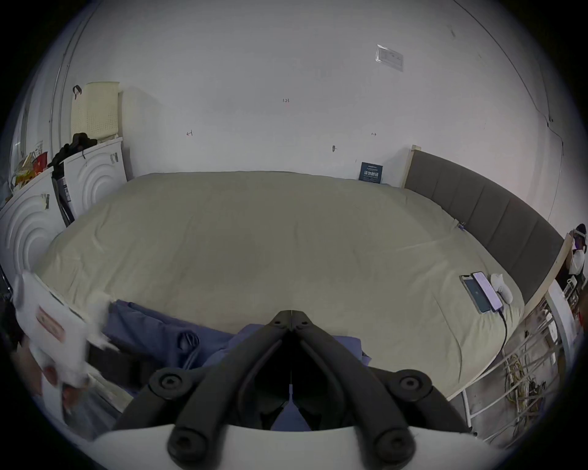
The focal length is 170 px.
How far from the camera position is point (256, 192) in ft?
2.25

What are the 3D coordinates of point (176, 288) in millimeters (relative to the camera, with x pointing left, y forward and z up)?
(226, 277, -102)

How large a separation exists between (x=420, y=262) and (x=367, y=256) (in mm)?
171

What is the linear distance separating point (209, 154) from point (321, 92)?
828 mm

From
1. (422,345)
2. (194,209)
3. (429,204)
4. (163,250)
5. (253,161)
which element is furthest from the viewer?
(253,161)

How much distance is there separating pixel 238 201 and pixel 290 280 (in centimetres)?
38.8

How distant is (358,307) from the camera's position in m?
0.29

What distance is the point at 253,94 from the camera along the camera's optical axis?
32.09 inches

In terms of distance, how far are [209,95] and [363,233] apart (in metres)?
1.19

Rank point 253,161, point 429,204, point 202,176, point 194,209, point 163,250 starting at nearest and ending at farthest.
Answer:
point 163,250, point 194,209, point 429,204, point 202,176, point 253,161

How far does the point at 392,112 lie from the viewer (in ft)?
2.87

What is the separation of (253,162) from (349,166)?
2.143 ft

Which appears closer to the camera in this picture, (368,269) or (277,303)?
(277,303)

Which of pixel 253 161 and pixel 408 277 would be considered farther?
pixel 253 161

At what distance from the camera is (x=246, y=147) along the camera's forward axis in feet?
3.30

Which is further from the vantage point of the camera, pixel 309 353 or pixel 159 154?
pixel 159 154

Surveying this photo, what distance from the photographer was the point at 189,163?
1.02 meters

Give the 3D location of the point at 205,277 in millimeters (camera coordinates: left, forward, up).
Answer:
(176, 311, -83)

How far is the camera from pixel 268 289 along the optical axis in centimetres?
30.9

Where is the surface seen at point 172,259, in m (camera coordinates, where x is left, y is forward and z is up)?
(0.277, 0.334, -0.054)

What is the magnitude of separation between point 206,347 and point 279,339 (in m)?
0.20

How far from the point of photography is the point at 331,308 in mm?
287

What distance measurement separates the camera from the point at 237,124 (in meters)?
0.92
